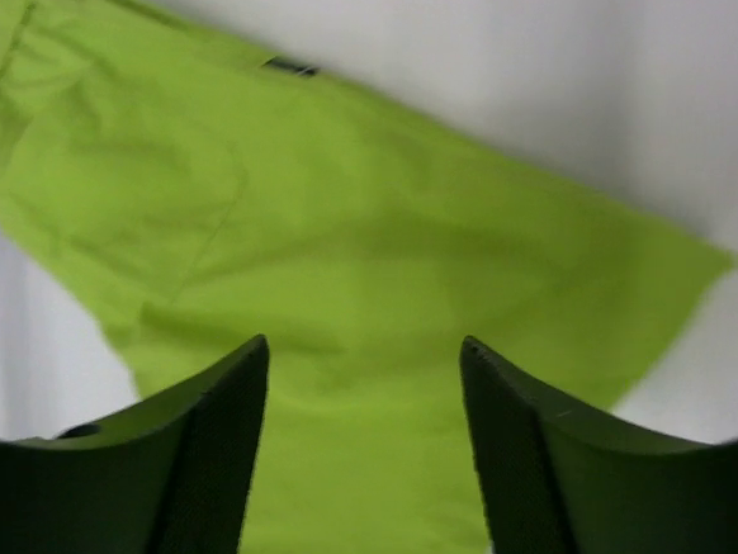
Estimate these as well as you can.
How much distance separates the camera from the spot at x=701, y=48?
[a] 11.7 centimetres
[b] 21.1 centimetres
b

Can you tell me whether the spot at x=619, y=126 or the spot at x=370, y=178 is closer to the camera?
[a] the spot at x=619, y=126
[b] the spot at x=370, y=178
a

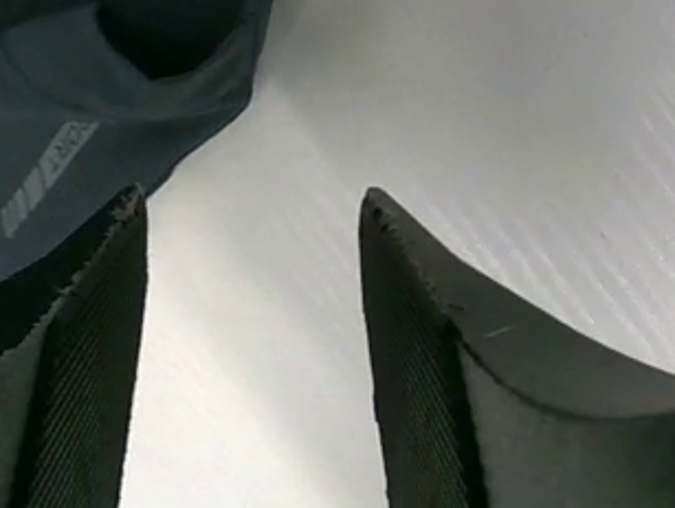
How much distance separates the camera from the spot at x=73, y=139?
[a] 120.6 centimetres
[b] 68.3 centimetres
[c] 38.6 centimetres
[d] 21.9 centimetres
d

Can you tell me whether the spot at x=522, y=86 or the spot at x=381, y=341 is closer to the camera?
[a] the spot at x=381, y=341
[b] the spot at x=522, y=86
a

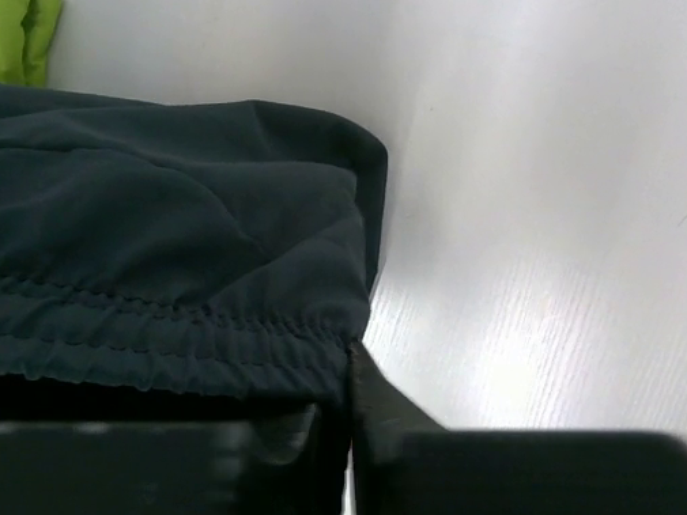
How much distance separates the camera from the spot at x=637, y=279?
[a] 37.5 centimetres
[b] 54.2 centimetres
a

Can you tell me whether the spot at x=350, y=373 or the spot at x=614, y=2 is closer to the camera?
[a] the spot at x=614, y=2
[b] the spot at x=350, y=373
b

